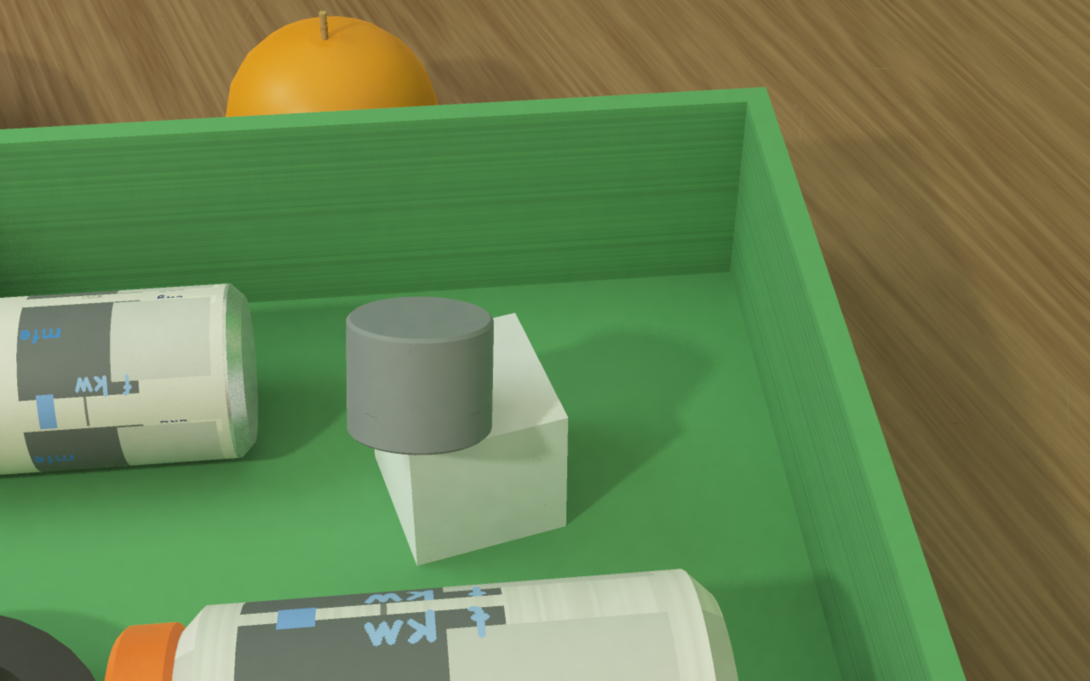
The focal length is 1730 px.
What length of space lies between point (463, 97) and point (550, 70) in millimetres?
39

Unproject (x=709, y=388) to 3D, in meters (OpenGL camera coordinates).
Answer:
(0.053, -0.016, -0.559)

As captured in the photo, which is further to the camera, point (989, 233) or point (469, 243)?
point (989, 233)

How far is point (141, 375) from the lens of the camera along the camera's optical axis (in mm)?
498

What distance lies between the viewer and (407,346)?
1.449ft

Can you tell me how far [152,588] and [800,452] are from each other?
19.3 centimetres

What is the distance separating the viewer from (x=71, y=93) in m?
0.683

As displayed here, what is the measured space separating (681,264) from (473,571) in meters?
0.149

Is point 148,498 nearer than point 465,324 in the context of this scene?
No

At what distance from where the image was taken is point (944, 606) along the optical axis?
49.8cm

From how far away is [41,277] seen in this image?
571 millimetres

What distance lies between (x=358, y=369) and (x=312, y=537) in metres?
0.082

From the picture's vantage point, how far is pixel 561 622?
0.386 meters

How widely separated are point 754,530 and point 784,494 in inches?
0.71

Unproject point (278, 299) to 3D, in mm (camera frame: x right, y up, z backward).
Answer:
(-91, 14, -588)

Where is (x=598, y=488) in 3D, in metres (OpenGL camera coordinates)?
(0.016, -0.045, -0.527)

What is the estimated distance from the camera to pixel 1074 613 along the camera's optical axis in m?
0.497

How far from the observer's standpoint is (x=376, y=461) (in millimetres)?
535

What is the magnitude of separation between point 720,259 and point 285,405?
15.8cm

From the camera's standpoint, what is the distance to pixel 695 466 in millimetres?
534

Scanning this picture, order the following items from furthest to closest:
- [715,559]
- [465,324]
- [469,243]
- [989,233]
[989,233]
[469,243]
[715,559]
[465,324]

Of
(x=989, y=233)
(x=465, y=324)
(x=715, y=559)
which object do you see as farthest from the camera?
(x=989, y=233)

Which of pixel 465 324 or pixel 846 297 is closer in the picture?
pixel 465 324
